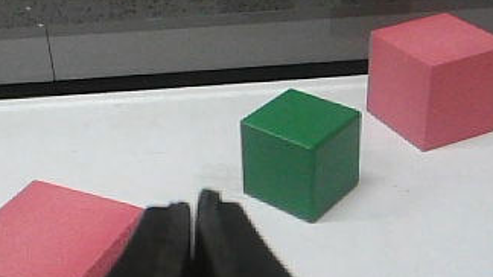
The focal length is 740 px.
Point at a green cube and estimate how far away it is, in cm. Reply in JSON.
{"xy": [300, 151], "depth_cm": 38.1}
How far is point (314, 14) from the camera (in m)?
0.526
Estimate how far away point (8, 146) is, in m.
0.490
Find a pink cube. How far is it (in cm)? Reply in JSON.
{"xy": [31, 268], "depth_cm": 29.4}
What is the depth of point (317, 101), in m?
0.418
